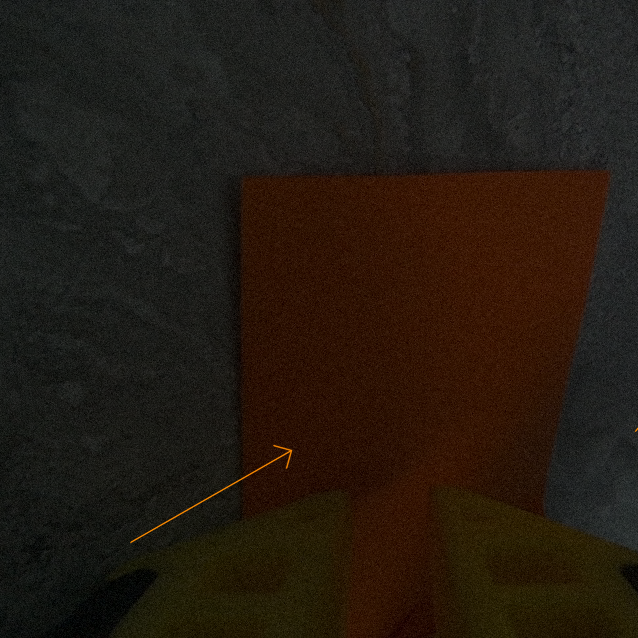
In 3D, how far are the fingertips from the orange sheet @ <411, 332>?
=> 0.033 m
